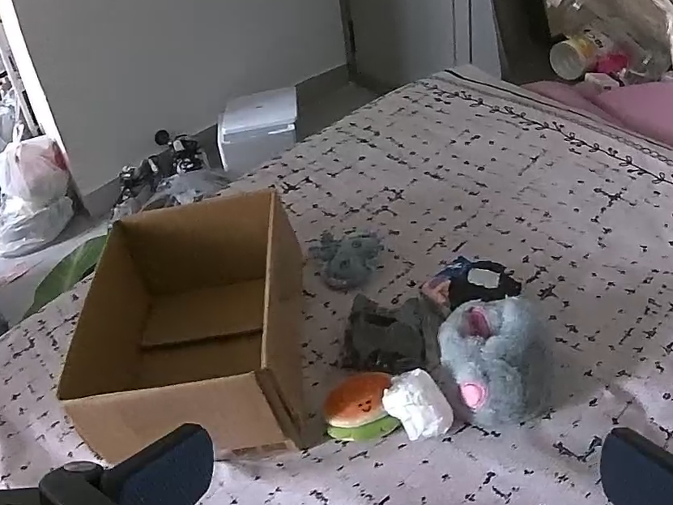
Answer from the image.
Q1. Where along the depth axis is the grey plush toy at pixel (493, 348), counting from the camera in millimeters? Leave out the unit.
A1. 381

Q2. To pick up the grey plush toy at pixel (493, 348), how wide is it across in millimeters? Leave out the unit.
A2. 71

